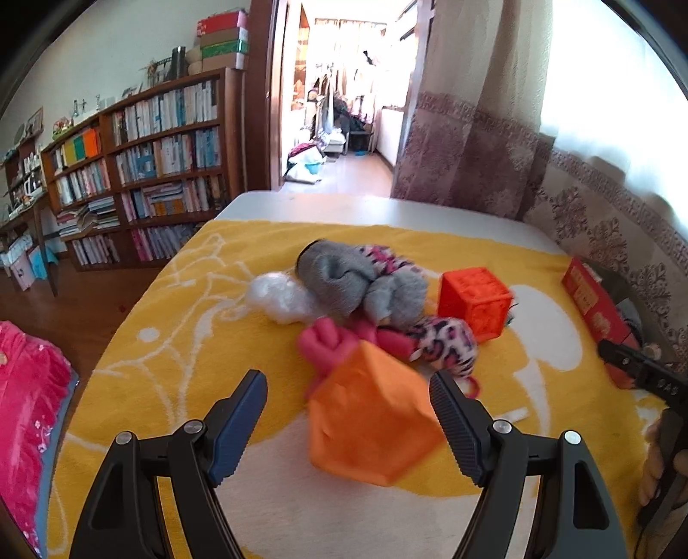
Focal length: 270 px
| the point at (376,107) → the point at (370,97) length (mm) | 276 |
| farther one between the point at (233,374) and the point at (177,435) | point at (233,374) |
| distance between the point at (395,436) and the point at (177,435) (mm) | 92 |
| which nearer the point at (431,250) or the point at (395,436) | point at (395,436) |
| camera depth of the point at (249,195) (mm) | 513 |
